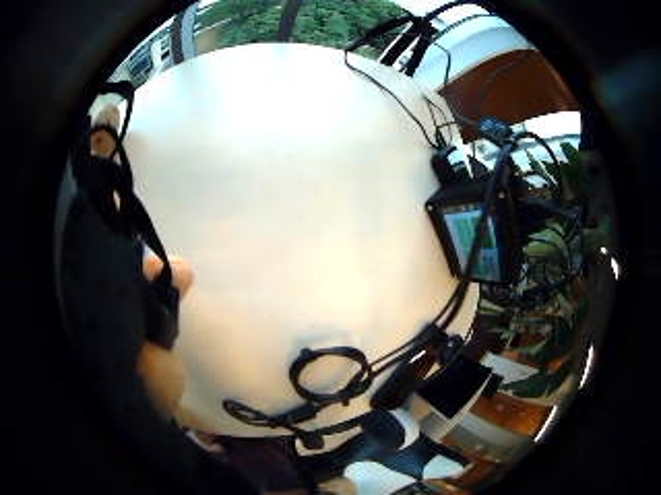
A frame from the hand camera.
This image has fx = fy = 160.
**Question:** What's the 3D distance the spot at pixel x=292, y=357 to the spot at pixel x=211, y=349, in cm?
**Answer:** 6.9 centimetres

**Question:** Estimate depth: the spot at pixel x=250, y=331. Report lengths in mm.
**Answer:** 98 millimetres

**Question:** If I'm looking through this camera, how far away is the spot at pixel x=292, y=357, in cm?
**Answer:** 10.8 centimetres

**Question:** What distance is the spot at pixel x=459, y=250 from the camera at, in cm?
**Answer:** 15.9 centimetres

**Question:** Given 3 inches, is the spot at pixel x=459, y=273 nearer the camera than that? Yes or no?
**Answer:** no

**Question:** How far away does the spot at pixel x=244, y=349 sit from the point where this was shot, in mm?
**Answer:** 95 millimetres

